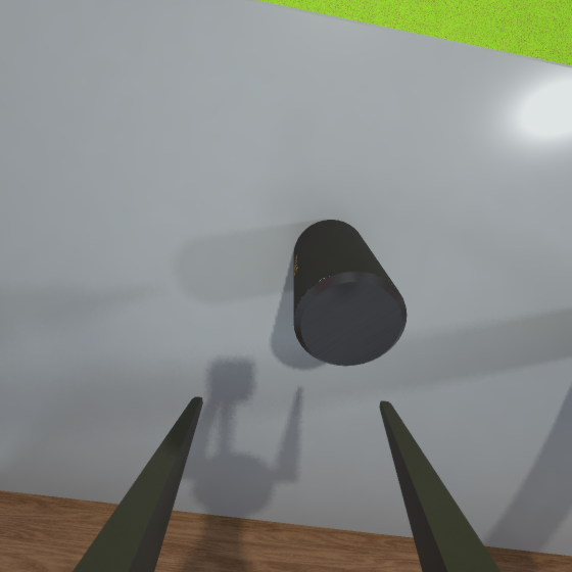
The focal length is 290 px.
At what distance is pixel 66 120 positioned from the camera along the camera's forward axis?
0.23 m

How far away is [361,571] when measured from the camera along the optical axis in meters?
0.48

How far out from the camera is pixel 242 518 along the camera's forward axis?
515mm

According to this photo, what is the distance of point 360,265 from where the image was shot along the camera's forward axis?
16.8 centimetres

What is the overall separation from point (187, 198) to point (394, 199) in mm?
181

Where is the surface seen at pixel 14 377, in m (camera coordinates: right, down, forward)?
(-0.333, 0.112, 0.361)

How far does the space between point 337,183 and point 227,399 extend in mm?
285

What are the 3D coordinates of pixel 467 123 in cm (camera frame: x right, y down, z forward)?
(14.1, -12.6, 22.8)

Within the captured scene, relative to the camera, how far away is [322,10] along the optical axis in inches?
35.56

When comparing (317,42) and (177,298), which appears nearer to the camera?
(317,42)

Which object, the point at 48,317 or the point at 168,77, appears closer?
the point at 168,77

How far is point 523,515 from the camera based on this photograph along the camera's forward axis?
1.542 feet

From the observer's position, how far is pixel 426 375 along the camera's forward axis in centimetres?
34.4

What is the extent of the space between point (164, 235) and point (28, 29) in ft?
0.54

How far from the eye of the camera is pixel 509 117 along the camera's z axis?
22.6cm

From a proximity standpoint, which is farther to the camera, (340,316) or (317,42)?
(317,42)

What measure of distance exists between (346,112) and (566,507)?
65.7cm
